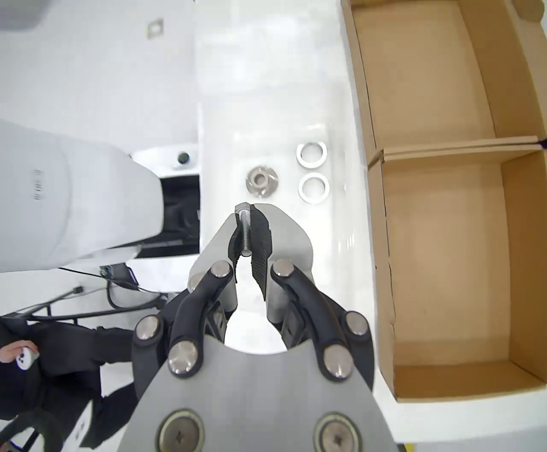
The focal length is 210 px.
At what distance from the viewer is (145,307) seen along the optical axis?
105.2cm

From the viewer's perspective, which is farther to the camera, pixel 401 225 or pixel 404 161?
pixel 401 225

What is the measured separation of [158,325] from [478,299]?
42.7 centimetres

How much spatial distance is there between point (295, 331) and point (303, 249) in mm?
35

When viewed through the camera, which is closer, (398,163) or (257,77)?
(398,163)

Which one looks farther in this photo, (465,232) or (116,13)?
(116,13)

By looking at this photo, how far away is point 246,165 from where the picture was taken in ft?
1.227

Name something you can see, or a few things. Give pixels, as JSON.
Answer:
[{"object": "bolt", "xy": [245, 231]}]

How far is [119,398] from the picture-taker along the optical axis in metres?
0.778

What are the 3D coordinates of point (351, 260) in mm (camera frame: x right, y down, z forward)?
(144, 66, 326)

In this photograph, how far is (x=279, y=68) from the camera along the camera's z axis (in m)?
0.366

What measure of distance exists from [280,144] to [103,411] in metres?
1.113

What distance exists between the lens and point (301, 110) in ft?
1.154

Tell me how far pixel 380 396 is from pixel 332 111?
471 mm

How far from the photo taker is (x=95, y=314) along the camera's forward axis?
3.041 feet

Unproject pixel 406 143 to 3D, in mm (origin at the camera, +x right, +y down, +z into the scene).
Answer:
(229, -119, 307)

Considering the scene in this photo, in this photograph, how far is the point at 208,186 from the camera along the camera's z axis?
0.392 metres

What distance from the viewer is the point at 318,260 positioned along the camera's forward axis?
0.337 m
